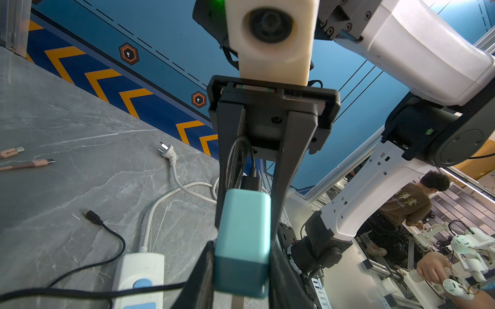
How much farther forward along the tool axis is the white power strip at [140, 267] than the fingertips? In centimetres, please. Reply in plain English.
Counting only the direction the gripper points, the white power strip at [140, 267] is ahead of the jaw tips by 6.9 cm.
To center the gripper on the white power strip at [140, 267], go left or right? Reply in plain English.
To bring the tool in line with the white power strip at [140, 267], nudge it left.
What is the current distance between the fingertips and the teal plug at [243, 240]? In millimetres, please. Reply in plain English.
Measured from the fingertips, the teal plug at [243, 240] is 15 mm away.
